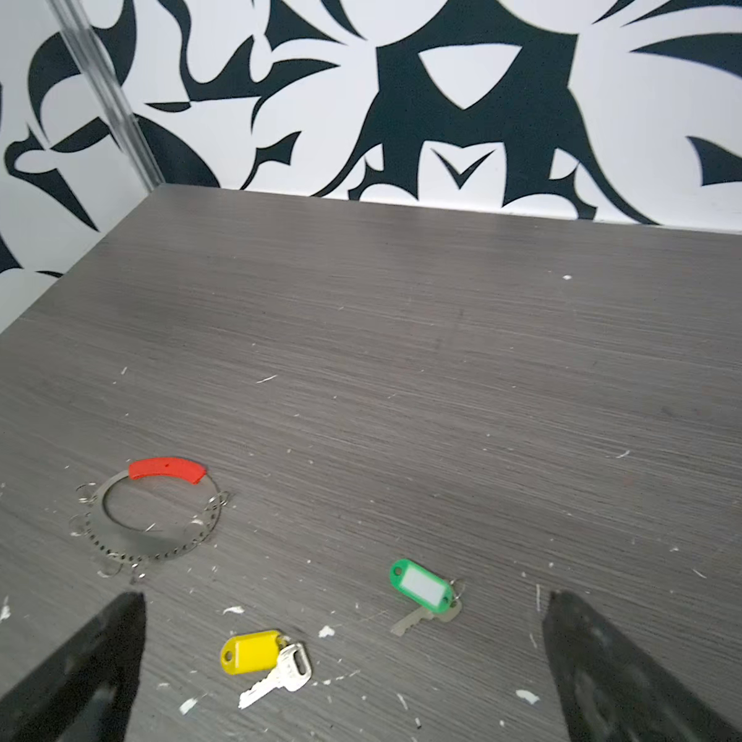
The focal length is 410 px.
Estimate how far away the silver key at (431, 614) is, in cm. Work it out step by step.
Physical size ≈ 5.2 cm
Endpoints: (391, 627), (461, 606)
Size in the image = √((461 - 391)² + (627 - 606)²) = 73 px
Distance from the camera = focal length × physical size / size in the image = 410 × 5.2 / 73 = 29.2 cm
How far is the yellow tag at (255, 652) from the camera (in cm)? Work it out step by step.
Physical size ≈ 4.7 cm
Endpoints: (220, 658), (280, 648)
Size in the image = √((280 - 220)² + (658 - 648)²) = 61 px
Distance from the camera = focal length × physical size / size in the image = 410 × 4.7 / 61 = 31.6 cm
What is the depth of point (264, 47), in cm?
57.8
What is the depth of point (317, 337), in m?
0.484
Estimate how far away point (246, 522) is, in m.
0.364
